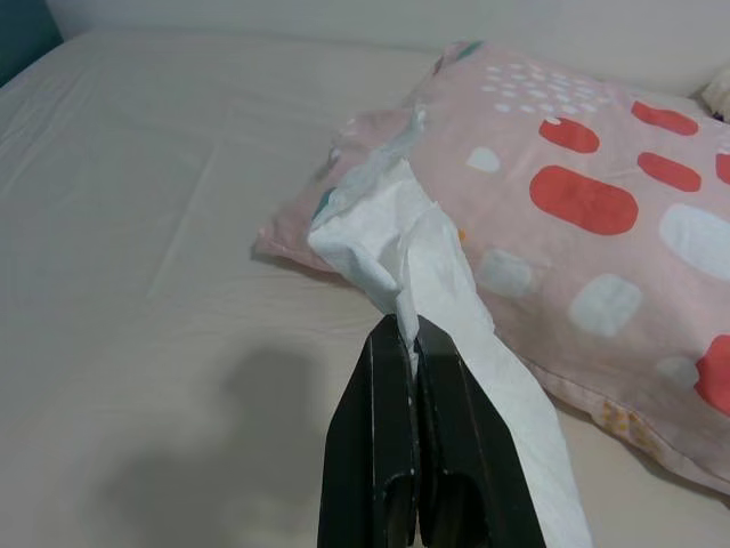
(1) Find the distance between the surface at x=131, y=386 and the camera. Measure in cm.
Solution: approx. 40.7 cm
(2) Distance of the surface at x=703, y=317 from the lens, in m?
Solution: approx. 0.302 m
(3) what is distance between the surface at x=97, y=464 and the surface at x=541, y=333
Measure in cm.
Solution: approx. 35.9 cm
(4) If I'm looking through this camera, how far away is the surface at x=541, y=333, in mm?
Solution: approx. 345 mm
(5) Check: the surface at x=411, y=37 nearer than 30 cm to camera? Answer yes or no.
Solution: no
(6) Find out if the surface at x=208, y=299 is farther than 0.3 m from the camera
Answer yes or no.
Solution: yes
